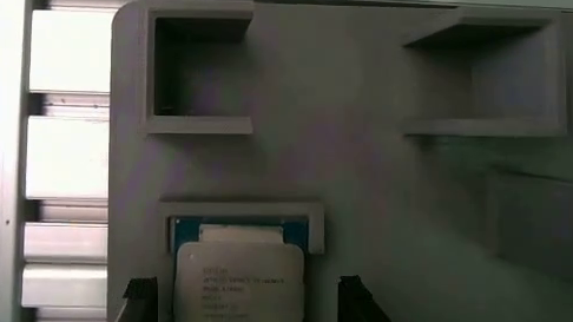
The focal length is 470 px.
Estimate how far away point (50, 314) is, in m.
0.176
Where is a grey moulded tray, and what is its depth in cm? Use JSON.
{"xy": [487, 66], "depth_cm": 16.6}
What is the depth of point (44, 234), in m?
0.176
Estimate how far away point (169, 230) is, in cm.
16.0
